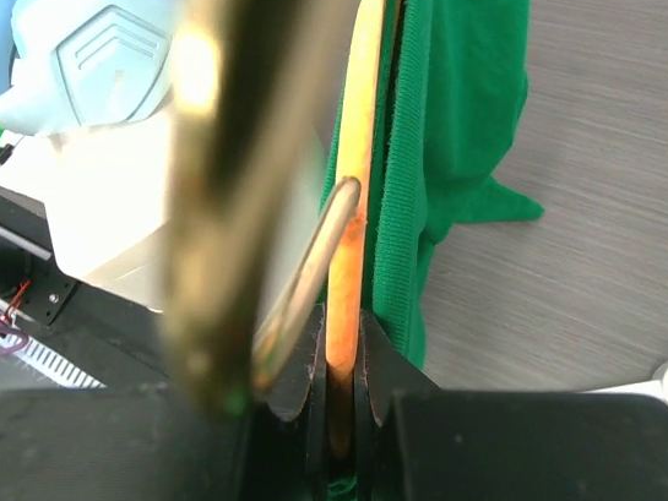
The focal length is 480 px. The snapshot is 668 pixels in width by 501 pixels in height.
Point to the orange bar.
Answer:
(353,226)

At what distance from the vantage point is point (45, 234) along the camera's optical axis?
2.199ft

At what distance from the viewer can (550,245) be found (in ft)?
1.647

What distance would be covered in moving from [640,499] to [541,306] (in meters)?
0.496

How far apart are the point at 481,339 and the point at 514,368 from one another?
4.2 centimetres

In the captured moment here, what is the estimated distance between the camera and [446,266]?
522 millimetres

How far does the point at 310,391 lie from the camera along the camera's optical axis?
84mm

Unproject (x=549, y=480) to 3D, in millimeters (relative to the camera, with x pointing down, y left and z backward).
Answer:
(15, -14, -30)

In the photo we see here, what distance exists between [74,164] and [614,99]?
0.560m

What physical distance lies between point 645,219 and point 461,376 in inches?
10.02

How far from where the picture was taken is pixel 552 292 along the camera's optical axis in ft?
1.593

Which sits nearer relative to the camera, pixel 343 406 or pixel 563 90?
pixel 343 406

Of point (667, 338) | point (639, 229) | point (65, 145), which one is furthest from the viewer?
point (639, 229)

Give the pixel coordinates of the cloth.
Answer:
(450, 121)

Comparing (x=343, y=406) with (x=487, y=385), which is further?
(x=487, y=385)

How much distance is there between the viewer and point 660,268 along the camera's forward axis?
1.535ft

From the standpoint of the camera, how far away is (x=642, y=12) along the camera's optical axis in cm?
57.2

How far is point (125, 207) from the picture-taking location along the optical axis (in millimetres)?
341

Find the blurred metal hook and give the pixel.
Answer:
(308, 274)

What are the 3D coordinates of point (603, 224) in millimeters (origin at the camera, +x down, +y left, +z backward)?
(-27, -286, -496)
